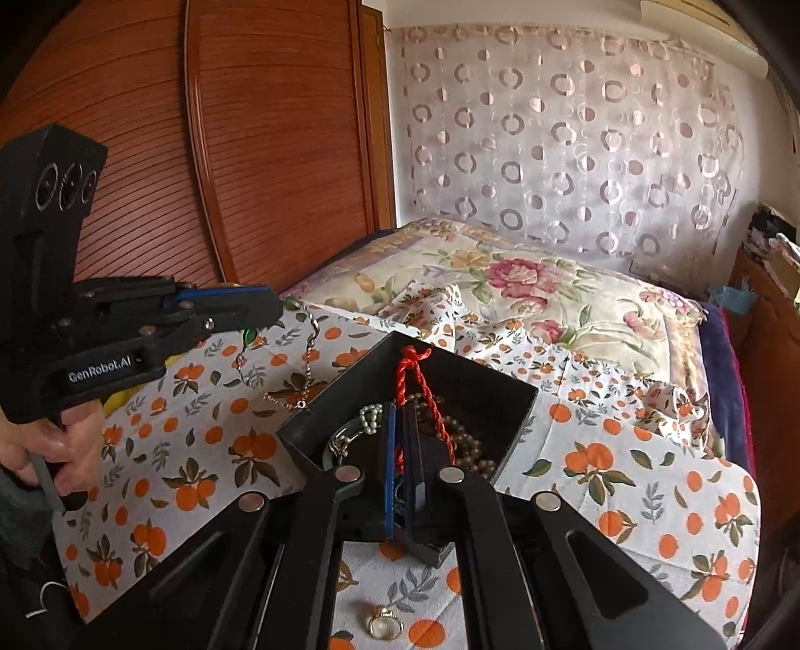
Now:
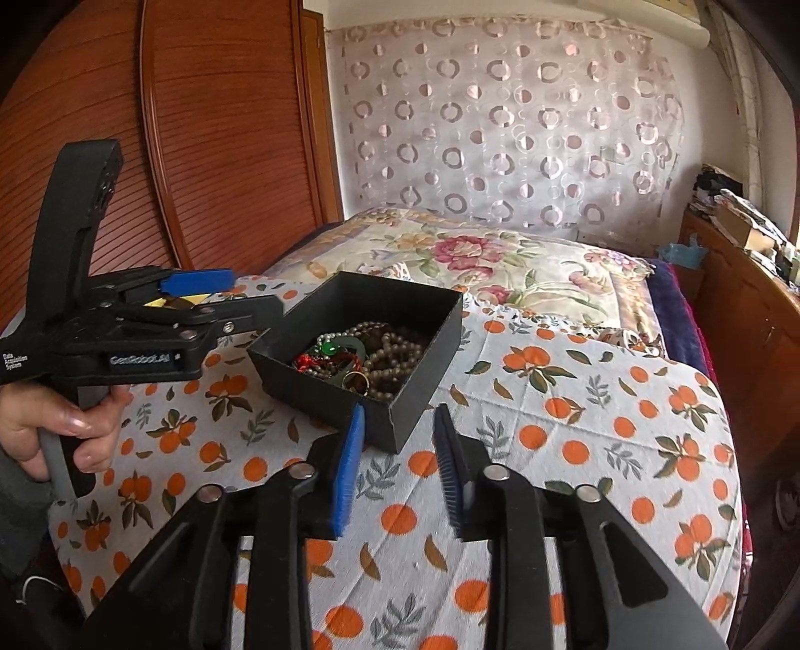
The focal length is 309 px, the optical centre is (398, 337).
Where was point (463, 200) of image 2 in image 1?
[519, 216]
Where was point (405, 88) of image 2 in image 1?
[466, 95]
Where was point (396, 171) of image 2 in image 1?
[452, 180]
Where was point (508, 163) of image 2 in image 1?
[567, 183]
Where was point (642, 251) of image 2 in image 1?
[693, 288]
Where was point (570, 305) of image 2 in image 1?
[623, 350]
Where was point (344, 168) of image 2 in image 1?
[400, 172]
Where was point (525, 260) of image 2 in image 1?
[581, 293]
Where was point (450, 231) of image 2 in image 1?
[506, 252]
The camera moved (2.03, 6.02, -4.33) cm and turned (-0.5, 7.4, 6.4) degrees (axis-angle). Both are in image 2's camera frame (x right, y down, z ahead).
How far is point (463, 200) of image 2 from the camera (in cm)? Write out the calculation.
In image 1: (519, 216)
Lens distortion: too large to triangulate
Depth ~ 191.8 cm
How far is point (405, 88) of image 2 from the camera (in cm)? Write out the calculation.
In image 1: (466, 95)
Lens distortion: too large to triangulate
Depth ~ 155.2 cm
